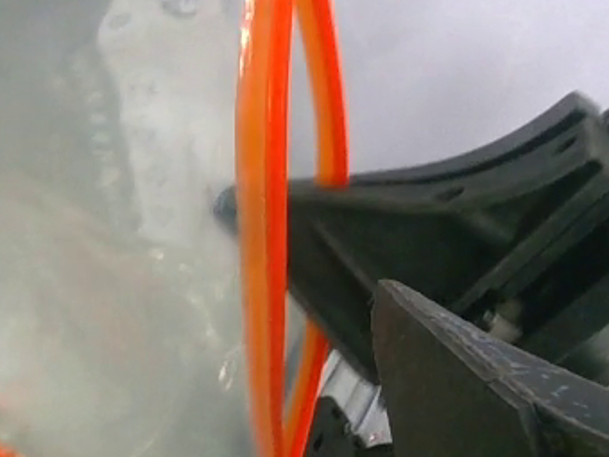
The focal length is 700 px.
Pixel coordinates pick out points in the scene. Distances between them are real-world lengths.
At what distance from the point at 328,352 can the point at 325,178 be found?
60 millimetres

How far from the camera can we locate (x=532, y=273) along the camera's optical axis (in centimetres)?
19.7

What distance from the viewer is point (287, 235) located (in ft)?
0.759

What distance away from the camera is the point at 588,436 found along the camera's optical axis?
74mm

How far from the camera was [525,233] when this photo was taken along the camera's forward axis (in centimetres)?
19.5

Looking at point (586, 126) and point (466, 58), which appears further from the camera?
point (466, 58)

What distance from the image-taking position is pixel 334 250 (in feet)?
0.735

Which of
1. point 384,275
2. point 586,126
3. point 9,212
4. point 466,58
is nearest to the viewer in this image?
point 586,126

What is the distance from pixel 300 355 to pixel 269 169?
0.088 m

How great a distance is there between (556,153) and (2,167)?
357 mm

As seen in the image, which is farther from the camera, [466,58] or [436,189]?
[466,58]

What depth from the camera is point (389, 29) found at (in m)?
0.609

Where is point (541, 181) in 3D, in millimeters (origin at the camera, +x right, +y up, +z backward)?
(60, 12, -189)

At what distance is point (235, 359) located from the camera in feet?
1.662

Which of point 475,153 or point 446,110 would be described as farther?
point 446,110

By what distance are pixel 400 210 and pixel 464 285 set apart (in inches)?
1.10

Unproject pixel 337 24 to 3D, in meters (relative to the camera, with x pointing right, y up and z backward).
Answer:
(0.028, 0.180, -0.624)

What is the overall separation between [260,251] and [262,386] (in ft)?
0.176

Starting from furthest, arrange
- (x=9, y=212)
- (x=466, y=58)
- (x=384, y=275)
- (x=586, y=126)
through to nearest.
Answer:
(x=466, y=58)
(x=9, y=212)
(x=384, y=275)
(x=586, y=126)

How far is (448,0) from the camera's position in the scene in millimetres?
579

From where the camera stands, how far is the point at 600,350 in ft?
0.650

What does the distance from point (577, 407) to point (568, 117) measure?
0.456 ft

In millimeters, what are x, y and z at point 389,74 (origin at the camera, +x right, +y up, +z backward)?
(73, 136, -632)
